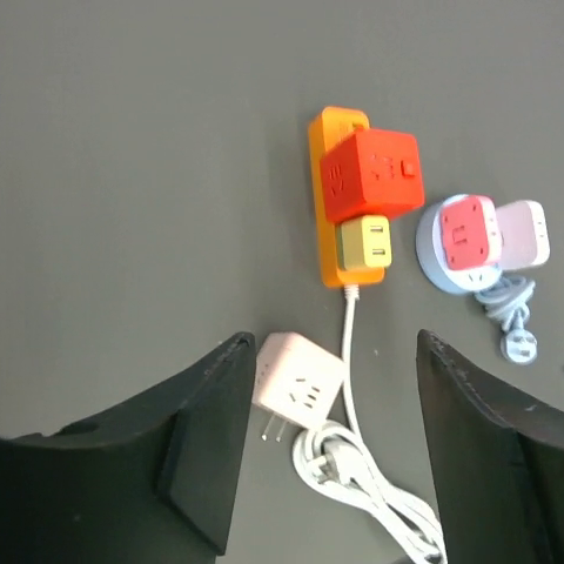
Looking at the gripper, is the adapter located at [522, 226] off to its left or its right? right
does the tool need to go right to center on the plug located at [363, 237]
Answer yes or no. yes
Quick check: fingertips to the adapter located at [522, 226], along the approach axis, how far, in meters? 0.251
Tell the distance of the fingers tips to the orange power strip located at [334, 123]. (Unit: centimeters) 30.0
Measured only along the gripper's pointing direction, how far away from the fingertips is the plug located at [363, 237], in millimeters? 171
